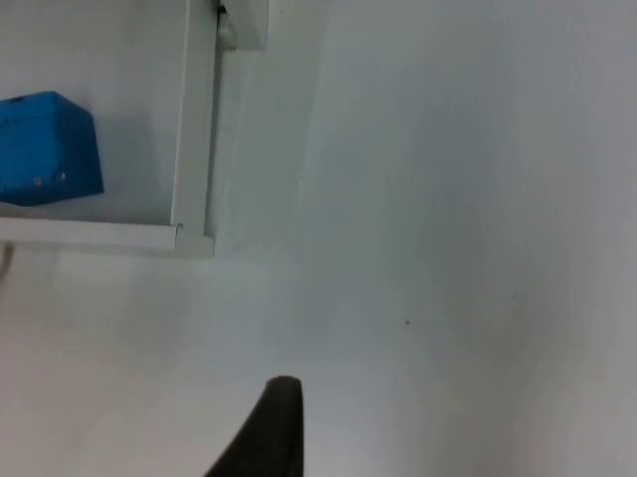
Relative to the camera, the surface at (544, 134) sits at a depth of 15 in.
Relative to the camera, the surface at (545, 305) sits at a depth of 14 in.
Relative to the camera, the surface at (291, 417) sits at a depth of 4 in.
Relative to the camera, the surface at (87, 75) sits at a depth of 16 in.
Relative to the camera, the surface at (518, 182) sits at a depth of 15 in.
